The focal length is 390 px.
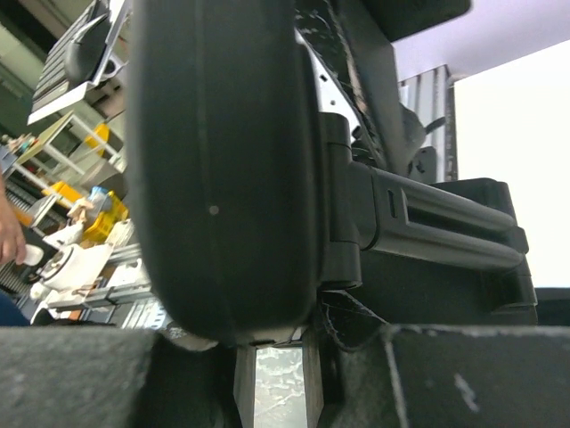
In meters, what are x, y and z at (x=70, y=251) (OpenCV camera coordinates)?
(-0.492, 0.087, 0.880)

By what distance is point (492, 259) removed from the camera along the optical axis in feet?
0.445

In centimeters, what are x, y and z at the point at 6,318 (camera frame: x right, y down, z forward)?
(-62.9, 23.7, 86.1)

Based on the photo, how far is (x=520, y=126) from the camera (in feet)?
1.592

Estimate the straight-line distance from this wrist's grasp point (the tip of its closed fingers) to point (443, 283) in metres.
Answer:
0.070

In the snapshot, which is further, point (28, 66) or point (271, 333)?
point (28, 66)

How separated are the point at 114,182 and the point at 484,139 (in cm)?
359.6

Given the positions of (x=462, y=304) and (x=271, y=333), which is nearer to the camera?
(x=271, y=333)

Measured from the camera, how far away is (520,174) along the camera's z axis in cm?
44.1

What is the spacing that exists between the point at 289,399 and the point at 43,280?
26.97 inches

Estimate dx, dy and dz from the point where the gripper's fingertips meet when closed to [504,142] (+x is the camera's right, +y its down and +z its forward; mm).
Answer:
(279, -108, 334)

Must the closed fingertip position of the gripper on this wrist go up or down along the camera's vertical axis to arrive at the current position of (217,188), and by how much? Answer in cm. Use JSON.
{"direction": "up", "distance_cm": 2.1}

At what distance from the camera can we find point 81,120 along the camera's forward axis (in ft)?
13.939

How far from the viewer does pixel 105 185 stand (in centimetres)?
359.5

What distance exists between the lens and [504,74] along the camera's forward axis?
1.854 ft

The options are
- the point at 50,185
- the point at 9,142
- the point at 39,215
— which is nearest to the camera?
the point at 39,215

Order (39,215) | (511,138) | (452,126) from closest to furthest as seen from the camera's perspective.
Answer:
(511,138) < (452,126) < (39,215)

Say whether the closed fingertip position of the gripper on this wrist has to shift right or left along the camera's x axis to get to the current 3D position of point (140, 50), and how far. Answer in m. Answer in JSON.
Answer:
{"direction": "left", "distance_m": 0.019}

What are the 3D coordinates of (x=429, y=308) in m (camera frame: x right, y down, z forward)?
(0.058, 0.038, 0.153)

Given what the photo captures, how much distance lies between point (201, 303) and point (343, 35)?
4.72 inches

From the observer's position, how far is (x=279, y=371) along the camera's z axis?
1.494ft

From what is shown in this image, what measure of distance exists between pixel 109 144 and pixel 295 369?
4.252 metres

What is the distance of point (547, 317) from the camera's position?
324 millimetres

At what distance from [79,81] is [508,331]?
55.5 cm

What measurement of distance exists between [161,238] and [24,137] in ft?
17.146

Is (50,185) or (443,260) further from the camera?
(50,185)

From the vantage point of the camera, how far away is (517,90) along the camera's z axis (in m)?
0.528
